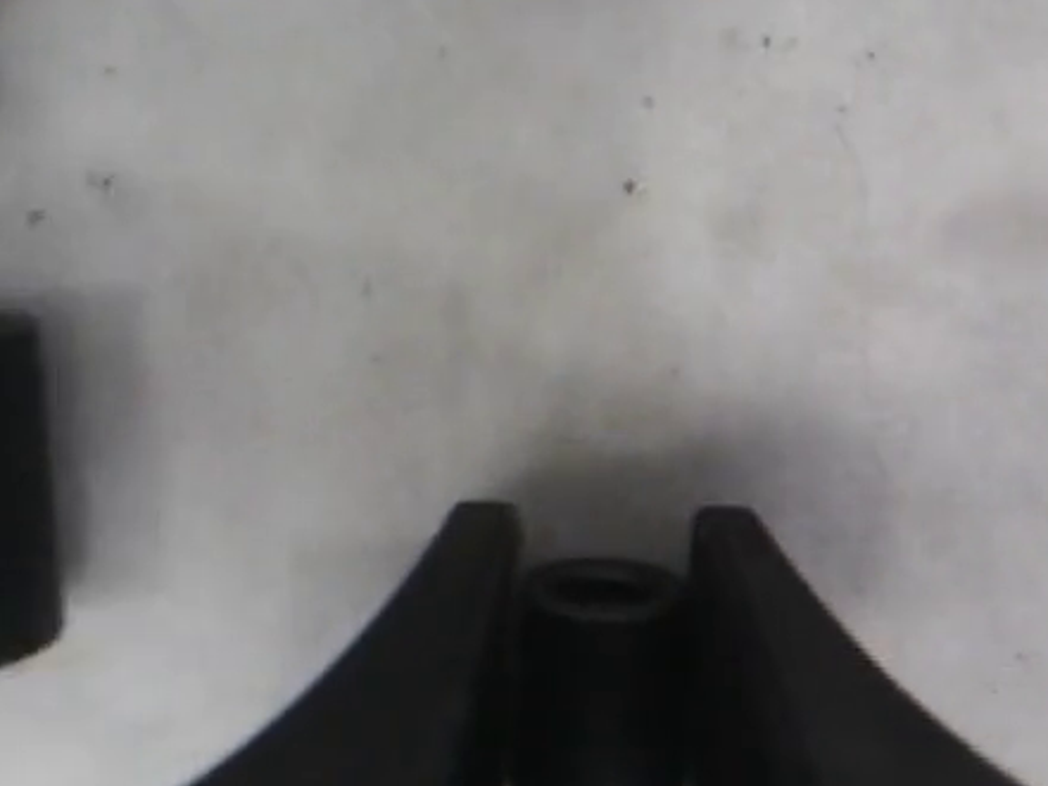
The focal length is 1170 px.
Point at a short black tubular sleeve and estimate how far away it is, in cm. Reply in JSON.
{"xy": [600, 708], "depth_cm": 10.3}
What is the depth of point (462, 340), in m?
0.12
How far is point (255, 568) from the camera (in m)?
0.13
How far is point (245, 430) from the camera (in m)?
0.13
